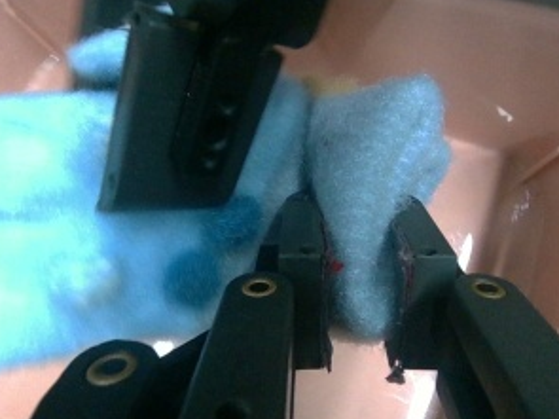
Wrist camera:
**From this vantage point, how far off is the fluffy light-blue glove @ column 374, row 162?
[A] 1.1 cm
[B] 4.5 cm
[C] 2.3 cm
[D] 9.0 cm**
D

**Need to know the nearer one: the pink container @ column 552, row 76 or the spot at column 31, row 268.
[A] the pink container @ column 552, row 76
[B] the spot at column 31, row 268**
B

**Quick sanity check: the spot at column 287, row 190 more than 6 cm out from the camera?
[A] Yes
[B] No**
A

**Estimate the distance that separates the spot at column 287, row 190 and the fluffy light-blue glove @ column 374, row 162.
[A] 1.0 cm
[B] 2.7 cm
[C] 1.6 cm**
B

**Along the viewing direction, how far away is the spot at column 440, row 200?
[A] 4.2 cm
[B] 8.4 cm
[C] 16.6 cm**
C

